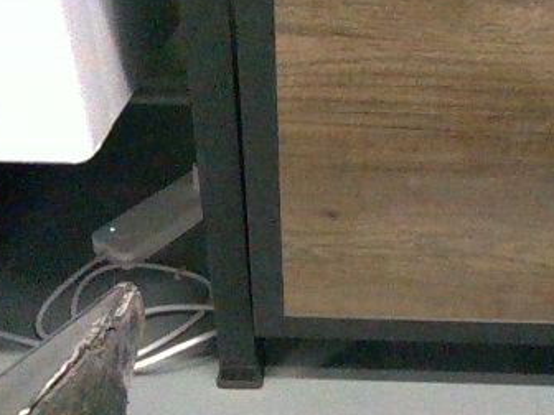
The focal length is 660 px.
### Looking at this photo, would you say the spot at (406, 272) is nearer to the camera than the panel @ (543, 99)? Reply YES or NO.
NO

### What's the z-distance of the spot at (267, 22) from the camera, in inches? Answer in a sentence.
The range from the camera to the spot at (267, 22) is 18.4 in.

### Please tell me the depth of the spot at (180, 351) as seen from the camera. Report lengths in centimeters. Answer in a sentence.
The depth of the spot at (180, 351) is 78.7 cm.

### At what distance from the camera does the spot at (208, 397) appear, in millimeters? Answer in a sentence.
The spot at (208, 397) is at a depth of 745 mm.

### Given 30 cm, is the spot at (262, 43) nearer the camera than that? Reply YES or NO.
NO

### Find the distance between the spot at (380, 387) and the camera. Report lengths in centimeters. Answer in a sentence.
The spot at (380, 387) has a depth from the camera of 73.6 cm.

